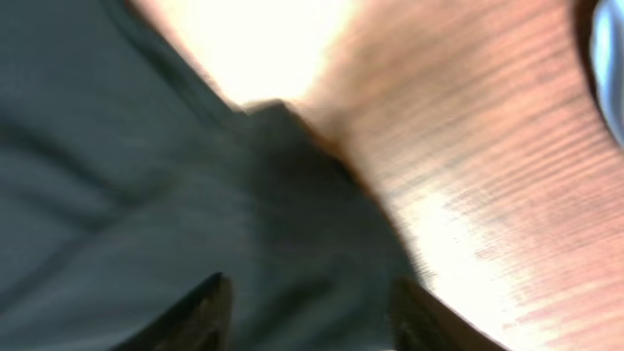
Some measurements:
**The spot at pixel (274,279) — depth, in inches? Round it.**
6

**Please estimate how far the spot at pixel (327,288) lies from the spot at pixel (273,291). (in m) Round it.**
0.03

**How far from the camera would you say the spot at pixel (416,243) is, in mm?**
148

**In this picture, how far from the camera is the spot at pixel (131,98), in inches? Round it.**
5

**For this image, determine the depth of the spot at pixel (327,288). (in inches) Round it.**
6

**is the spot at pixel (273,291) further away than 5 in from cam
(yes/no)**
Yes

